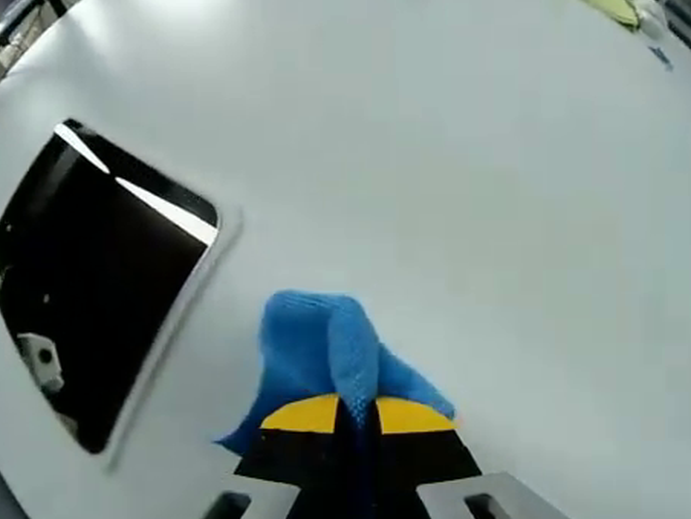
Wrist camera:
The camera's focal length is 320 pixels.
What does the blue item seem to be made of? Soft woven fabric
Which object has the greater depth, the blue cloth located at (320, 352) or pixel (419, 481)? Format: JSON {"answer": "blue cloth located at (320, 352)"}
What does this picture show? A gripper with yellow-and-black fingers pinches a blue cloth over a white tabletop, with a glossy black panel with a pale edge lying to the left.
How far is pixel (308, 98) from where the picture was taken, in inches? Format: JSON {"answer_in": 7}
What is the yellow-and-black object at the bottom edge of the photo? It is the pair of fingers of a gripper.
